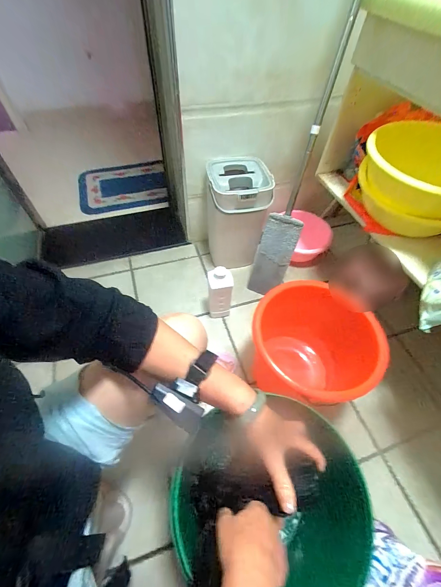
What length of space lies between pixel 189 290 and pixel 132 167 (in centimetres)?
88.7

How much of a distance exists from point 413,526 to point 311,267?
0.87 m

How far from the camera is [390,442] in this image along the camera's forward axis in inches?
31.15

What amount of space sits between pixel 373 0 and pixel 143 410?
3.042ft

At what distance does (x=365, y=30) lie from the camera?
603 millimetres

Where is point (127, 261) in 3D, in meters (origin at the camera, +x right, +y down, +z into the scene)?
(-0.409, -0.142, 1.144)

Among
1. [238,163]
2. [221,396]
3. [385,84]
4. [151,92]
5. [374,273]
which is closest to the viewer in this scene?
[221,396]

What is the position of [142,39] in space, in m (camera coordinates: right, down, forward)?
(-0.304, -0.996, 1.020)

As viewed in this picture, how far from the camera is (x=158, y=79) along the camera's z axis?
45.41 inches

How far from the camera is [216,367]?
35.0 centimetres

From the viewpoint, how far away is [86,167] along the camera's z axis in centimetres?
216.5

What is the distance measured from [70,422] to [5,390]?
0.399ft

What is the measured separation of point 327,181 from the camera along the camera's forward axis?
91.5 centimetres

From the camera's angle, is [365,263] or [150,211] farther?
[150,211]

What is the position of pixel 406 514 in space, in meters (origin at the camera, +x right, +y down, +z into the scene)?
(0.503, 0.599, 0.704)

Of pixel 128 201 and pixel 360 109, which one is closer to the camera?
pixel 360 109

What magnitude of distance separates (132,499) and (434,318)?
2.835 ft

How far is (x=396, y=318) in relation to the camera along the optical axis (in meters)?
0.98

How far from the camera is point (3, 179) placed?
921mm

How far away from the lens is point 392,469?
2.491 ft

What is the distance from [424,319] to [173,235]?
114.6 centimetres

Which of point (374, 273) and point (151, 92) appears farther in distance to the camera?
point (151, 92)

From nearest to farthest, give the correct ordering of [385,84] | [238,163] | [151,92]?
[385,84], [238,163], [151,92]
